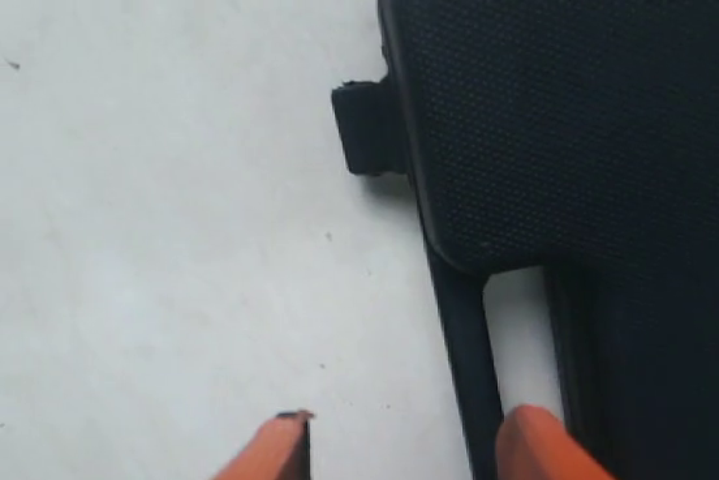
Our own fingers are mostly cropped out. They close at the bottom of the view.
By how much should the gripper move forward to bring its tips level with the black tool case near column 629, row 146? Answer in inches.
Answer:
Roughly 2.7in
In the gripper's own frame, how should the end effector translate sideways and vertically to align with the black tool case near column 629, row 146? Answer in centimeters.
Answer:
Right: 5.7cm, up: 4.7cm
